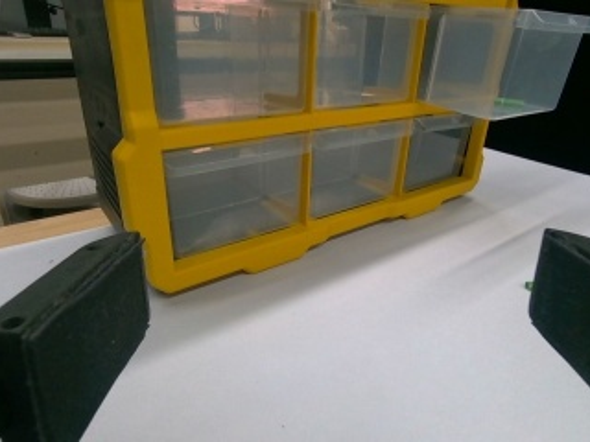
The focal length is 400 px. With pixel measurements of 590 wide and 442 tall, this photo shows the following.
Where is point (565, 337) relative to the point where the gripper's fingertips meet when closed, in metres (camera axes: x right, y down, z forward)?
(0.048, 0.017, -0.029)

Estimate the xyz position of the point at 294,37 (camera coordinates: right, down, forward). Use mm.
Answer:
(-1, -125, 272)

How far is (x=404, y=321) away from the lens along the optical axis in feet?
0.911

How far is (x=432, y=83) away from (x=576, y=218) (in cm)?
24.1

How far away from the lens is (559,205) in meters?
0.471

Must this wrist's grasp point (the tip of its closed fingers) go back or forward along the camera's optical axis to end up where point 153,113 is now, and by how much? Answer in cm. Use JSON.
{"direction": "forward", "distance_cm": 11.2}

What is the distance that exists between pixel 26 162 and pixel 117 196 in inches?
45.71

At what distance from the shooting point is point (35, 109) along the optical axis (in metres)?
1.143

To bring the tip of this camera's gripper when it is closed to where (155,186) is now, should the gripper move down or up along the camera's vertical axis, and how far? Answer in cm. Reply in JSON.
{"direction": "up", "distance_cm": 2.8}

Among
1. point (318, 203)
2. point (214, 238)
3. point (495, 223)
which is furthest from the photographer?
point (495, 223)

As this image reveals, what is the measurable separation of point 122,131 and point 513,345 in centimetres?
27.6

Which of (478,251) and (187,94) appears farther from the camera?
(478,251)

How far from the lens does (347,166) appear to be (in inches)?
14.32

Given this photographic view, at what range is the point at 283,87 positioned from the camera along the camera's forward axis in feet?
0.932

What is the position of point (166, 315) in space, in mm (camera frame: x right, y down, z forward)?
(-87, 65, 273)

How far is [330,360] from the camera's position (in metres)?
0.243

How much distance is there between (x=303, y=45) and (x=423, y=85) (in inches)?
5.42

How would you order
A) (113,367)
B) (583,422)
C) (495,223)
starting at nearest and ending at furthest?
1. (113,367)
2. (583,422)
3. (495,223)

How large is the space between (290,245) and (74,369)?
271mm

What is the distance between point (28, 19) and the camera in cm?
146.0

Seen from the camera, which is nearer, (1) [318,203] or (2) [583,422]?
(2) [583,422]

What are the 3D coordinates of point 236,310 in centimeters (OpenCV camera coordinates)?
(-4.1, 6.3, 28.2)

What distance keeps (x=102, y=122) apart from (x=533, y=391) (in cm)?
31.5

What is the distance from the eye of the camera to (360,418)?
0.207 metres

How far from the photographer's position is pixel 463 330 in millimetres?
271

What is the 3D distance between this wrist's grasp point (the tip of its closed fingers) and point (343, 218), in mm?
258
